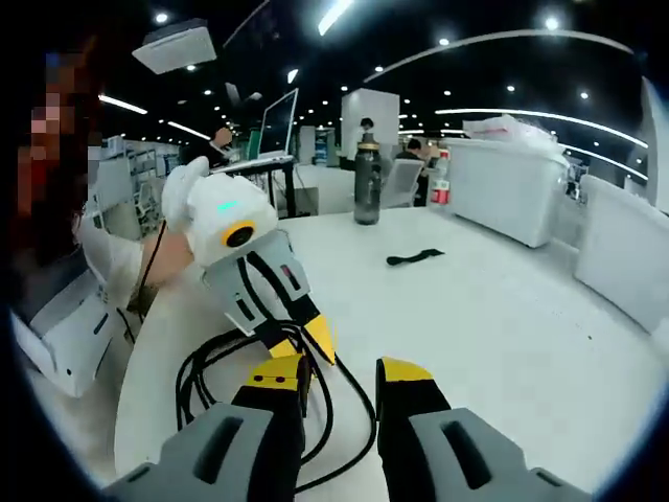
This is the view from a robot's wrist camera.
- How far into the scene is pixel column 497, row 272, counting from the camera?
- 35.9 centimeters, roughly.
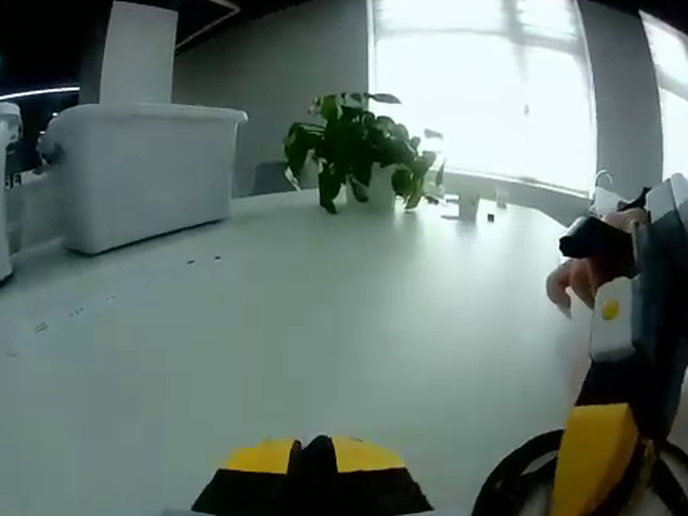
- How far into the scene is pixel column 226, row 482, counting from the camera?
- 6.2 centimeters, roughly.
